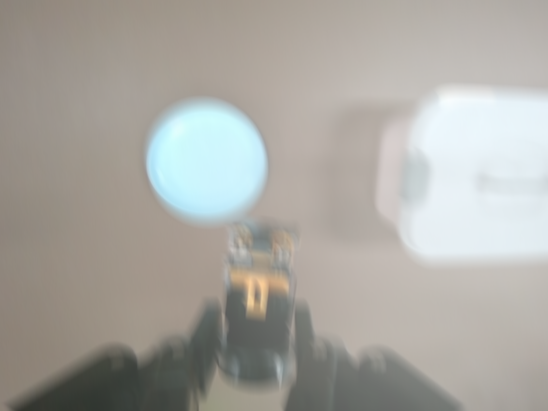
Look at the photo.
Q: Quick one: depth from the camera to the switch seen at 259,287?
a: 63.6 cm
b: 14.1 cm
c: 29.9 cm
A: b
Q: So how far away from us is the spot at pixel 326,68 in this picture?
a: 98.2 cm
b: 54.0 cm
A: b
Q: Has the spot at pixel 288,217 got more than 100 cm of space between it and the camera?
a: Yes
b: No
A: b
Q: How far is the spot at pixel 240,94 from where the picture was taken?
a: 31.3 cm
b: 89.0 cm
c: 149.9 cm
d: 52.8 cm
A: d
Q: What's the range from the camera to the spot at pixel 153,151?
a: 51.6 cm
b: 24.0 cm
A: a
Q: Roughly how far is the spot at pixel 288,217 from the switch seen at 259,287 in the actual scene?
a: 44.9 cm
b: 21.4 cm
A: a
